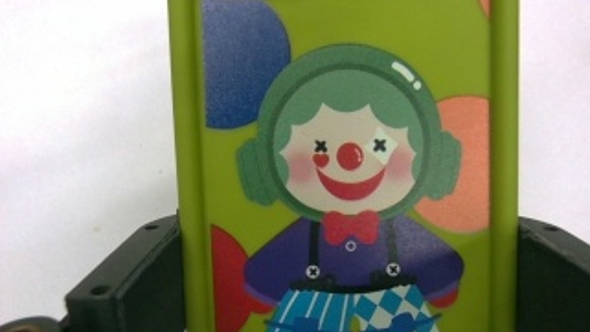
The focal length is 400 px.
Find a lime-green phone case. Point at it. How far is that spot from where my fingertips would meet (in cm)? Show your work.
Where the fingertips would meet: at (346, 235), depth ≈ 11.4 cm
Lime-green phone case: at (346, 114), depth ≈ 7.6 cm
Ahead = object depth - fingertip depth = 7.6 - 11.4 = -3.8 cm
Right of the fingertips ≈ -0.3 cm
Down from the fingertips ≈ -2.6 cm
Total distance = √(ahead² + right² + down²) = √((-3.8)² + (-0.3)² + (-2.6)²) = 4.6 cm
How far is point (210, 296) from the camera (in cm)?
8.0
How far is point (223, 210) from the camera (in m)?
0.078
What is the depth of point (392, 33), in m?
0.075
